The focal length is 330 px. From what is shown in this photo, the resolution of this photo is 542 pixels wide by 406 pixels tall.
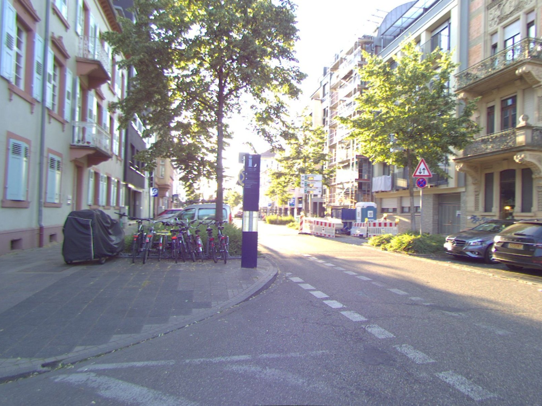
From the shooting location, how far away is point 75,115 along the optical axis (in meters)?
15.4

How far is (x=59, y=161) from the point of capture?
1319 centimetres

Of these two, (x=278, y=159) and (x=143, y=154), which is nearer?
(x=143, y=154)

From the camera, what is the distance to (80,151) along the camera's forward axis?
550 inches

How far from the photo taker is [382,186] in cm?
2623

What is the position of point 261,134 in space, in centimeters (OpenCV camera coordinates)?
(-39, -297, 1512)

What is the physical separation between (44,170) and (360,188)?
2404 cm

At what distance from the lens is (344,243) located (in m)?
15.8

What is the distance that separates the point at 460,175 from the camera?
62.3 ft

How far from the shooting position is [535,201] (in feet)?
48.1

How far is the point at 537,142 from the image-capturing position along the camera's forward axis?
14.4 metres

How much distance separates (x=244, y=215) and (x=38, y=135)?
7.60m

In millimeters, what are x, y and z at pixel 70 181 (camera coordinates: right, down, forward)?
(-8249, -861, 14421)

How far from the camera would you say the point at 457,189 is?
19.8 meters

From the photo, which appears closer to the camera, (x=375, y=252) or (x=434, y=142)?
(x=375, y=252)

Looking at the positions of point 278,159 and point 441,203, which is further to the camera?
point 278,159

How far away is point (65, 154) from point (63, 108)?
170 cm

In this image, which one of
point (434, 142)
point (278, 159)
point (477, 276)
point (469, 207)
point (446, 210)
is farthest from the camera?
point (278, 159)

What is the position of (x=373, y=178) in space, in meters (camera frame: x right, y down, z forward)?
(8.70, -2.00, 27.61)

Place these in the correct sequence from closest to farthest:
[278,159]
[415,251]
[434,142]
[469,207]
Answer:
[415,251] < [434,142] < [469,207] < [278,159]

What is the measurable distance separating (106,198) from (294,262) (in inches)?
586

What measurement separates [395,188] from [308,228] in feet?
25.3

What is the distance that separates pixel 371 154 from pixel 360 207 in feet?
31.8
